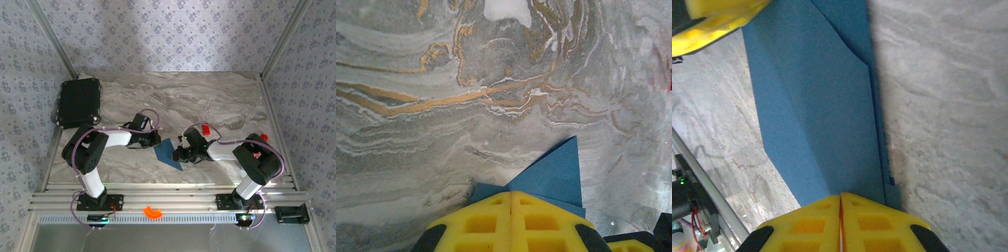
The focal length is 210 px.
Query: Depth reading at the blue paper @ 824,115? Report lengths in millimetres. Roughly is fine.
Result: 92 mm
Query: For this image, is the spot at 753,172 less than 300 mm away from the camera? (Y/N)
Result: Y
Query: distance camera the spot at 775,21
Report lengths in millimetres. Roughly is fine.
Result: 98 mm
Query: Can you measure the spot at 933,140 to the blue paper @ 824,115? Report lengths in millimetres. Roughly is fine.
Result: 47 mm
